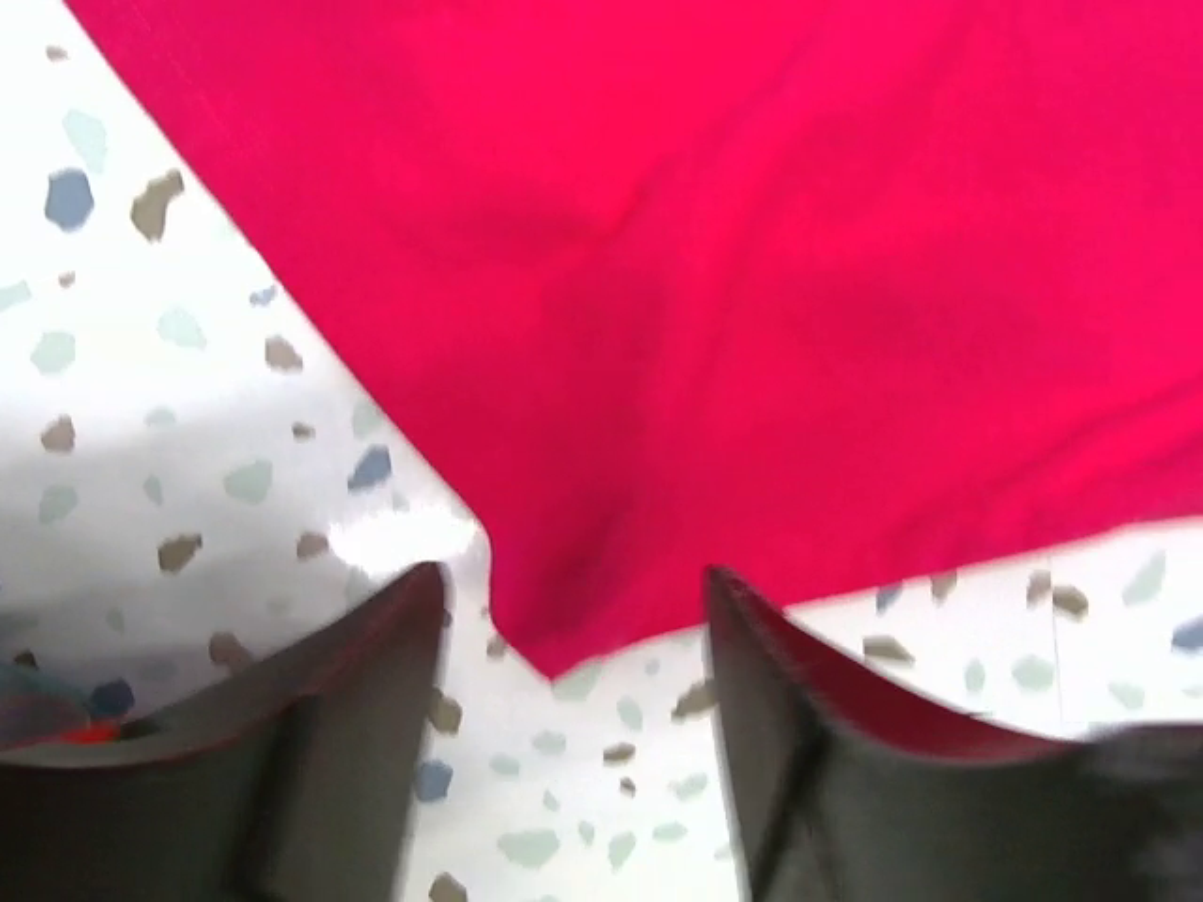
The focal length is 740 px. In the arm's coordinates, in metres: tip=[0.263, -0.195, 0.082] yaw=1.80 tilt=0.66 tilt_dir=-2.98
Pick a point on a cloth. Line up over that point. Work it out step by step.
Cloth: pixel (809, 295)
Where the gripper would land: (569, 500)
Error right in the image: about 0.067 m
Error up in the image: about 0.058 m
Image right, in the arm's axes = (cos(yaw), sin(yaw)) = (cos(1.80), sin(1.80)) = (-0.227, 0.974)
Image up, in the arm's axes = (-sin(yaw), cos(yaw)) = (-0.974, -0.227)
Move = error right * image right + error up * image up = 0.067 * (-0.227, 0.974) + 0.058 * (-0.974, -0.227) = (-0.072, 0.052) m
Goal = tip + move = (0.263, -0.195) + (-0.072, 0.052) = (0.191, -0.143) m
Length of the move = sqrt((-0.072)^2 + 0.052^2) = 0.089 m
Lined up already (within 0.02 m)? 0.089 >= 0.02, so no
